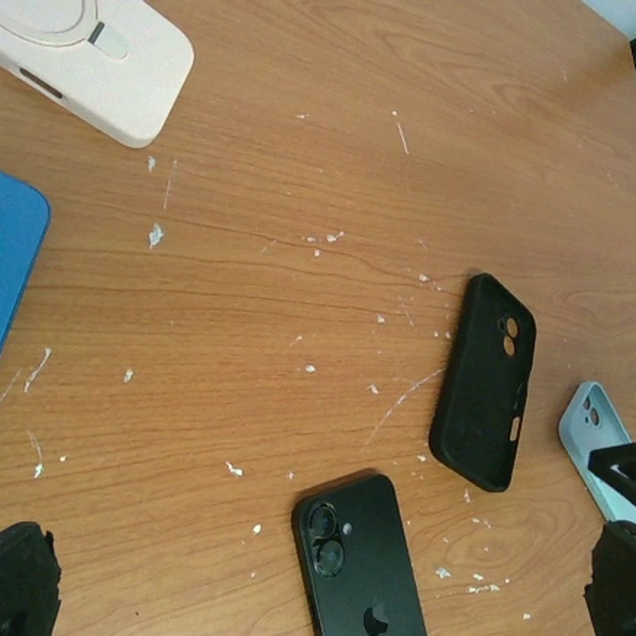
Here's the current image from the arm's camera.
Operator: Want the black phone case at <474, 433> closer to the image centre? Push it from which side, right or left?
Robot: Right
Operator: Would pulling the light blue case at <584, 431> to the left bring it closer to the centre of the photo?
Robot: Yes
